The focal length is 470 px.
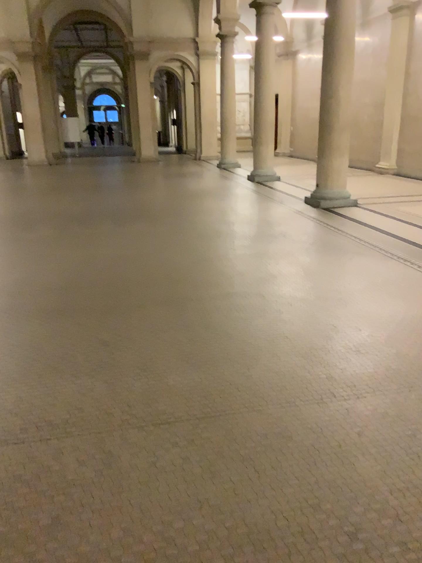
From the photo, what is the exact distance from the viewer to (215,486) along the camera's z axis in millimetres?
1982

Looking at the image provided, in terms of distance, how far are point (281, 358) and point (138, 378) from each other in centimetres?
92

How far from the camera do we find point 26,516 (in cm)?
184

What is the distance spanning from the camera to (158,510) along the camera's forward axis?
186 cm

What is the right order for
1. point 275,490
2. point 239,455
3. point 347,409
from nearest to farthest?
1. point 275,490
2. point 239,455
3. point 347,409

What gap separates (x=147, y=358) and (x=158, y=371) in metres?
0.20

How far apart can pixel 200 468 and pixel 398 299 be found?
2.61 meters

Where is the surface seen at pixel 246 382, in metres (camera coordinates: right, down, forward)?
(0.21, 0.63, 2.76)

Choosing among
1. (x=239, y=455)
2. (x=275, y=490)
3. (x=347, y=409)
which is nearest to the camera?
(x=275, y=490)

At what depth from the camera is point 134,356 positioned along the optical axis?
311 centimetres

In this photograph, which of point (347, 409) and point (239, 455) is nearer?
point (239, 455)

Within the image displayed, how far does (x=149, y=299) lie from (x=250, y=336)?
3.73ft

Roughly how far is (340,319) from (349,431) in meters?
1.42

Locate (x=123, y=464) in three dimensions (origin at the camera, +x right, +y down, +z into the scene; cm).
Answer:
(-39, 85, 211)

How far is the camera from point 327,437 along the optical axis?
2266 millimetres

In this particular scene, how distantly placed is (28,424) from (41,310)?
1652mm

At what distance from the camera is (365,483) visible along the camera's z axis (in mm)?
1972

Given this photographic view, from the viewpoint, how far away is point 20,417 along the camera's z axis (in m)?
2.46

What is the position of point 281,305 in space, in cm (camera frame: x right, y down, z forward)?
(59, 25, 389)

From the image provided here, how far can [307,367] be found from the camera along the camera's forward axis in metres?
2.91

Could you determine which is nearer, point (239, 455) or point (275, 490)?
point (275, 490)

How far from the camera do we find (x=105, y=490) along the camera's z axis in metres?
1.96
